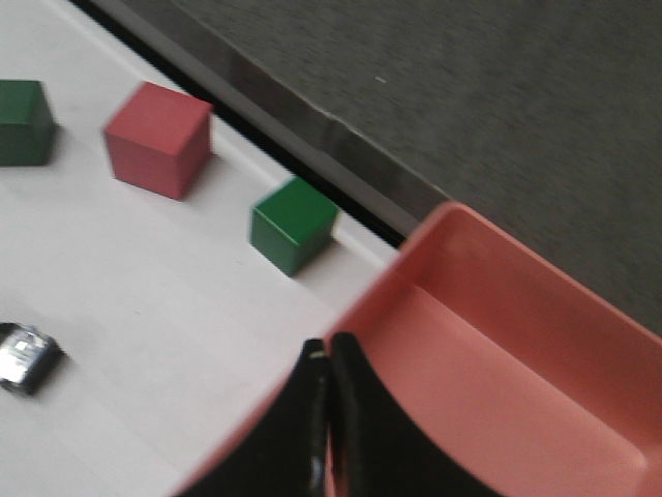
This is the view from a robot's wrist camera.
**For a 0.1m opening, is the pink cube narrow enough? Return a boolean.**
true

**What distance separates the pink cube from the camera? A rough figure will do.**
roughly 0.38m

